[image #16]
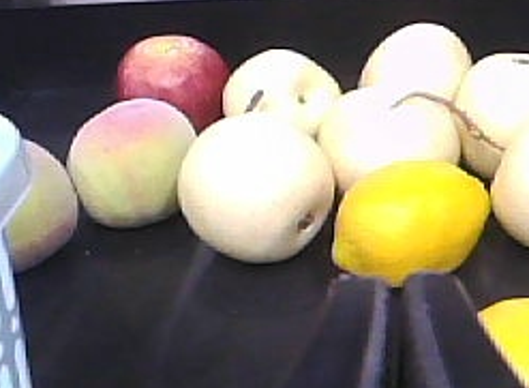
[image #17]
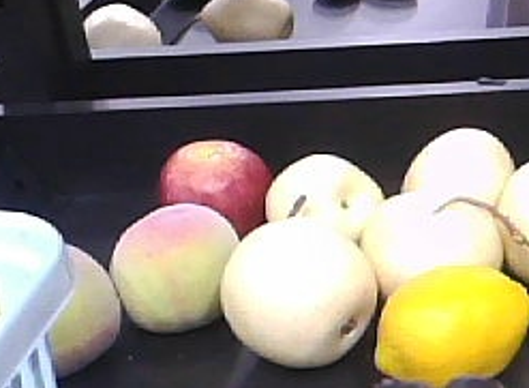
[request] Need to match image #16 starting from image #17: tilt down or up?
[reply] Down
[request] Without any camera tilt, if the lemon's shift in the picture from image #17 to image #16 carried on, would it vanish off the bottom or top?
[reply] Top
